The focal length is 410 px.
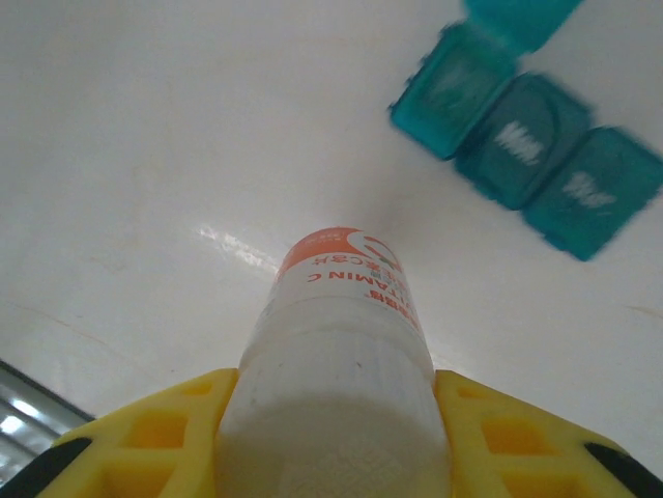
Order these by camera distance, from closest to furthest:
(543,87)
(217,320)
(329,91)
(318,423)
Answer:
1. (318,423)
2. (543,87)
3. (329,91)
4. (217,320)

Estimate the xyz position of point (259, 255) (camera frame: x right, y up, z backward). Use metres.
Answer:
(-0.033, -0.003, -0.192)

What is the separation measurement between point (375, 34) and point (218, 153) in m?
0.083

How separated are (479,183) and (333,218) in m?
0.064

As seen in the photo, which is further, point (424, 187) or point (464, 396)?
point (424, 187)

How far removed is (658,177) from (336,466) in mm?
133

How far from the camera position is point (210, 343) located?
0.213 metres

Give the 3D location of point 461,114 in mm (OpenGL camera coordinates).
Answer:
(44, 44, -134)

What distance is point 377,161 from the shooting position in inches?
6.58

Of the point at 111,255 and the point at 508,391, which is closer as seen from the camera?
the point at 508,391

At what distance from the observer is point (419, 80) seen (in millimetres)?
135

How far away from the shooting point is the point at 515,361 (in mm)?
177

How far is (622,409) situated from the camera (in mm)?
172

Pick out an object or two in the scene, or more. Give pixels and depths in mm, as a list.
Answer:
- table (123, 157): 195 mm
- containers (529, 135): 130 mm
- bottle (337, 312): 79 mm

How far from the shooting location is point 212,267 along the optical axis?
20.0 centimetres

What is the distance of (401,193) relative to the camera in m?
0.168

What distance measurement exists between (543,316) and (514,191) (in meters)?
0.064

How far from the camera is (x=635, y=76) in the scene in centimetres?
13.9
